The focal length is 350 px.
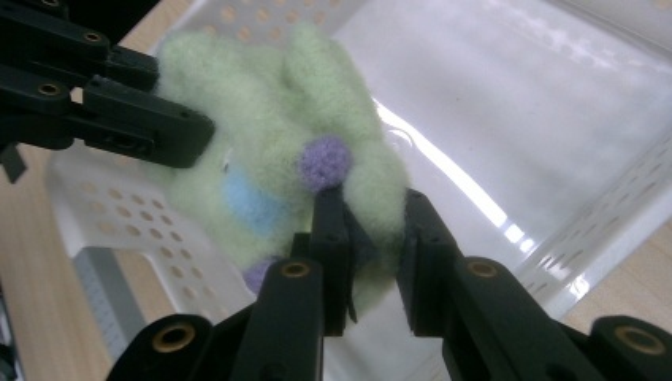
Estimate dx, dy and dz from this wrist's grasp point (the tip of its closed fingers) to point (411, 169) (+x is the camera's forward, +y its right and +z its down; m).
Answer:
(0.091, 0.036, -0.021)

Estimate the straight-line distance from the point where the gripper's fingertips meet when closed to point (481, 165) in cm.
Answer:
10.9

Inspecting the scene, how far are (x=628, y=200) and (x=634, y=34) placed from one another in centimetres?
12.2

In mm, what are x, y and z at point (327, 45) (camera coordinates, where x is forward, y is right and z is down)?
(98, -2, -42)

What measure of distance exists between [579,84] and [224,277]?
0.774 feet

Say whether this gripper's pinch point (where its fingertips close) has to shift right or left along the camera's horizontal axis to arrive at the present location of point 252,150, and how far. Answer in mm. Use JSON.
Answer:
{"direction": "left", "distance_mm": 30}

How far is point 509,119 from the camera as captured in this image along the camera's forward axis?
0.192 meters

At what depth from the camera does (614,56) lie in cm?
18.3

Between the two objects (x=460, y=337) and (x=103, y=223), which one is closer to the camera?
(x=460, y=337)

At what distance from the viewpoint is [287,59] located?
98 mm

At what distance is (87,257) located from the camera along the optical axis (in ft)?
0.528

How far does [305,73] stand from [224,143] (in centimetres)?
3.0

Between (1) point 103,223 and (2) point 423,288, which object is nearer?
(2) point 423,288

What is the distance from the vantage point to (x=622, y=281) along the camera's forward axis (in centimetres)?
15.7

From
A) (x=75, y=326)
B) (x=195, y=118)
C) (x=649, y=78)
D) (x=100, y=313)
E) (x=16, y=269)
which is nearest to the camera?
(x=195, y=118)

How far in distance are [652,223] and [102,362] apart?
31.0 cm

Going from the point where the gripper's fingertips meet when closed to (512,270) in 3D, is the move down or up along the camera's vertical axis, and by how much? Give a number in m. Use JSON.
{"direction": "down", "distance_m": 0.032}

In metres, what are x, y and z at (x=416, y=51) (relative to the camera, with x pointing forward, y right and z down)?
(0.223, 0.053, -0.091)

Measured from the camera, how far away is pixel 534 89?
0.630ft

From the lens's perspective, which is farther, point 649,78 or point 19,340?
point 19,340

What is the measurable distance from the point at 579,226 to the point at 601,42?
4.33 inches

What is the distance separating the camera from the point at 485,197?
0.186 m

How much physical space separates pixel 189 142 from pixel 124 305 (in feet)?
0.328

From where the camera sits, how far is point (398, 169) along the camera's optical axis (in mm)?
91

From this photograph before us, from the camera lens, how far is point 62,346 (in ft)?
0.831

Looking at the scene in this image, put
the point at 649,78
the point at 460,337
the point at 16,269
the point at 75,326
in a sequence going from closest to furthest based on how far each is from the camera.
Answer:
the point at 460,337 → the point at 649,78 → the point at 75,326 → the point at 16,269

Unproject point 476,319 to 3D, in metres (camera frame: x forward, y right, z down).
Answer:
(0.059, 0.025, 0.022)
